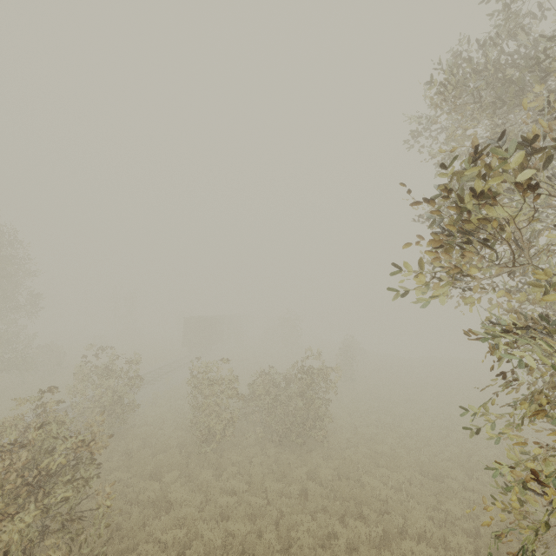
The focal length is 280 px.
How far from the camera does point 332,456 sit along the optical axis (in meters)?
13.1

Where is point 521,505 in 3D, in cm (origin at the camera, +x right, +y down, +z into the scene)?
(367, 342, 419)

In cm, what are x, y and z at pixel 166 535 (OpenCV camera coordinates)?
(-320, 738, 796)

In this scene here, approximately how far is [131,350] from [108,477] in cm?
3133

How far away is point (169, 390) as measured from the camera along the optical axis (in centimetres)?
2053

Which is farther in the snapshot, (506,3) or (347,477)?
(347,477)

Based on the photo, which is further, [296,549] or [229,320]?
[229,320]

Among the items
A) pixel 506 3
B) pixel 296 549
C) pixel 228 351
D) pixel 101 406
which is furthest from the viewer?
pixel 228 351

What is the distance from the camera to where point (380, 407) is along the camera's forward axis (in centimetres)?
1972

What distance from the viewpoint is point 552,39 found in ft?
14.0

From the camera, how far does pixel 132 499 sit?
9.66m

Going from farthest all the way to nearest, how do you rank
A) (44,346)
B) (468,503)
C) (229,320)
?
1. (229,320)
2. (44,346)
3. (468,503)

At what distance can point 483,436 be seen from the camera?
49.8 feet

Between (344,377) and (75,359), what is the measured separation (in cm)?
3000

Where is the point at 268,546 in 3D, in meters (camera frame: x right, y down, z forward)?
(-0.29, 7.80, 8.09)

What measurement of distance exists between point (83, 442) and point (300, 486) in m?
7.58

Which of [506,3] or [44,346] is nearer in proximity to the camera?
[506,3]
